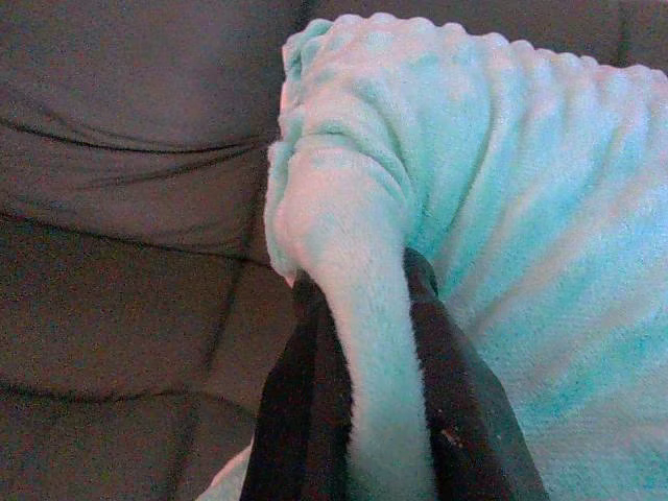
From where this photo was taken, how far away is the spot at pixel (442, 255) (cm)?
Answer:
~10.5 cm
How distant is the spot at pixel (455, 124) from the spot at pixel (3, 129) (cm)?
Answer:
~66.5 cm
Please tell me whether the spot at pixel (238, 203) or the spot at pixel (496, 198) is farther from the camera.
Answer:
The spot at pixel (238, 203)
Distance from camera to the spot at pixel (139, 398): does it exceed 19 cm? Write 1 for yes and 0 for no.
Answer:
1
